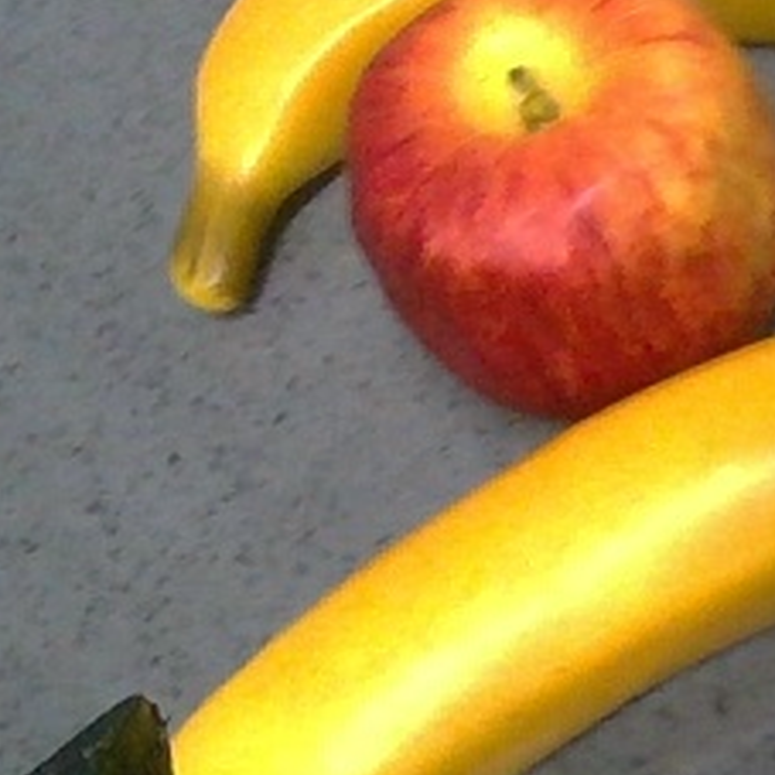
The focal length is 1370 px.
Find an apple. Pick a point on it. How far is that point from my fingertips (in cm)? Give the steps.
Where the fingertips would meet: at (709, 713), depth ≈ 10.2 cm
Apple: at (571, 182), depth ≈ 19.2 cm
Ahead = object depth - fingertip depth = 19.2 - 10.2 = 9.0 cm
Right of the fingertips ≈ -1.1 cm
Down from the fingertips ≈ -5.6 cm
Distance = sqrt(ahead^2 + right^2 + down^2) = sqrt(9.0^2 + (-1.1)^2 + (-5.6)^2) = 10.7 cm
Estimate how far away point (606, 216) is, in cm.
19.2
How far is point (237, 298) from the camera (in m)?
0.273
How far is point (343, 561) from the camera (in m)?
0.243
